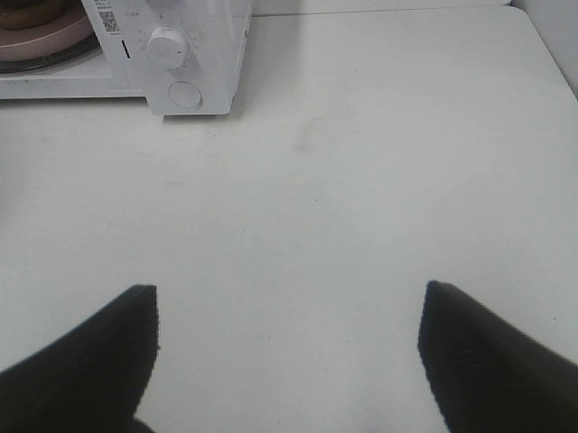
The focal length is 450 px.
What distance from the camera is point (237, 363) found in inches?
14.19

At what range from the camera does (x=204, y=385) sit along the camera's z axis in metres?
0.35

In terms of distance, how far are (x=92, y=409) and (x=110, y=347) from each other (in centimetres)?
1.2

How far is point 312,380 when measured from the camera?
0.35 m

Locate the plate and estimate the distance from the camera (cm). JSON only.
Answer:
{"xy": [41, 41], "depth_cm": 52.9}

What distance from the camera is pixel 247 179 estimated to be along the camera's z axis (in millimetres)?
484

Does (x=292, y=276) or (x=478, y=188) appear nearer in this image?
(x=292, y=276)

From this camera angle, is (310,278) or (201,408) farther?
(310,278)

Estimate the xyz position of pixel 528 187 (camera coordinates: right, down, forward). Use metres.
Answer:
(0.241, -0.012, 0.457)

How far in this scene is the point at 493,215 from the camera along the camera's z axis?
43.7cm

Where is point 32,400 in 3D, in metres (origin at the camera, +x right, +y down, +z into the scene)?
(-0.038, 0.030, 0.067)

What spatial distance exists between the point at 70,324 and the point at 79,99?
1.039 ft

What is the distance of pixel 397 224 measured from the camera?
0.44 meters

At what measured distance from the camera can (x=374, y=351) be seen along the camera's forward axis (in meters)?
0.36

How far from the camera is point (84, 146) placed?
532mm

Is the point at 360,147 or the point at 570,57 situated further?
the point at 570,57

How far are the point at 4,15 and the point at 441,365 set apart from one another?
643 mm

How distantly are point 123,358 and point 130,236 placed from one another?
369mm
